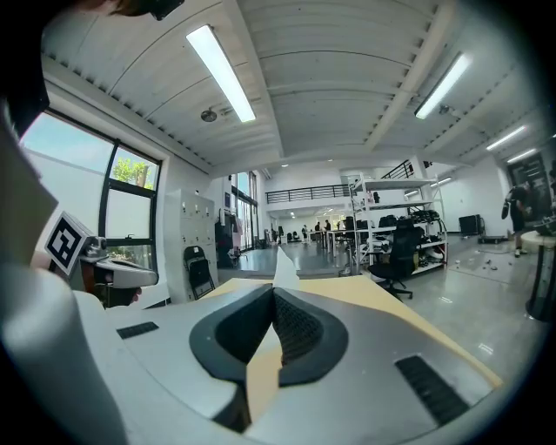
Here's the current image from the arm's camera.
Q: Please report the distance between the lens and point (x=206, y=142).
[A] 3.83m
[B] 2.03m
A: [B] 2.03m
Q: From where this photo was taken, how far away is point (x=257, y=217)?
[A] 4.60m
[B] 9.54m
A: [A] 4.60m
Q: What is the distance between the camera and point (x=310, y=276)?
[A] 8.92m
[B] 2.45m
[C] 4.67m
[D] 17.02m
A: [B] 2.45m
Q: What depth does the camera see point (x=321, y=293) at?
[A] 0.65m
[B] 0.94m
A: [A] 0.65m
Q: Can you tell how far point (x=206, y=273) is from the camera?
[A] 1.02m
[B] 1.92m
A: [B] 1.92m
